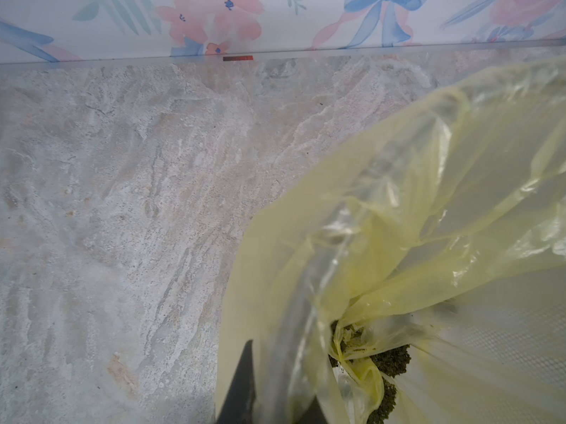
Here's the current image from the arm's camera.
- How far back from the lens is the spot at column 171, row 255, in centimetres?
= 31.2
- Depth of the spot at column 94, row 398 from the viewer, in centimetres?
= 27.2
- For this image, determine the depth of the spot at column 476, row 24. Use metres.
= 0.449
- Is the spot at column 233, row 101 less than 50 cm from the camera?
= Yes.
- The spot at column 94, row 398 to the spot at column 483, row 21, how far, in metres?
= 0.810
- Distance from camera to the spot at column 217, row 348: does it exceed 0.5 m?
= No.
